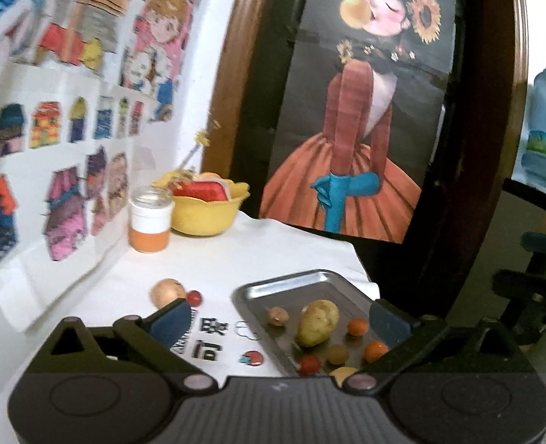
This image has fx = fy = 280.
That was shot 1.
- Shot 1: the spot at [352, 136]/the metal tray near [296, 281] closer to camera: the metal tray near [296, 281]
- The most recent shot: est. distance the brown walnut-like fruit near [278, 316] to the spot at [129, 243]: 32.2 cm
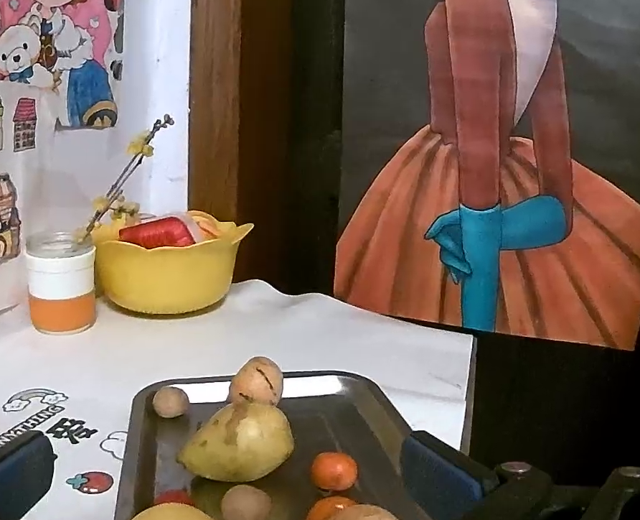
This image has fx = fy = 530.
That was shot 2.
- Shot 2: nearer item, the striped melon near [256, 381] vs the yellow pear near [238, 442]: the yellow pear
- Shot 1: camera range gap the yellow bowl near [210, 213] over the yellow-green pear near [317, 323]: 20.9 cm
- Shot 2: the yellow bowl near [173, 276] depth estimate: 59.5 cm
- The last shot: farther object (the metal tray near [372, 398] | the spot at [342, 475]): the metal tray near [372, 398]
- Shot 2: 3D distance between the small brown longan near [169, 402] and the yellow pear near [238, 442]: 11.3 cm
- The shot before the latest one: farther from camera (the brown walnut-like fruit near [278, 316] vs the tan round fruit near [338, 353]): the brown walnut-like fruit
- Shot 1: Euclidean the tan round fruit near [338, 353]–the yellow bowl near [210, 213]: 35.7 cm
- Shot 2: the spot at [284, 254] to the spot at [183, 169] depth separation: 20.0 cm
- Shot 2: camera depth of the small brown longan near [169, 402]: 40.0 cm
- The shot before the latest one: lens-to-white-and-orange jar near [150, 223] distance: 45.7 cm
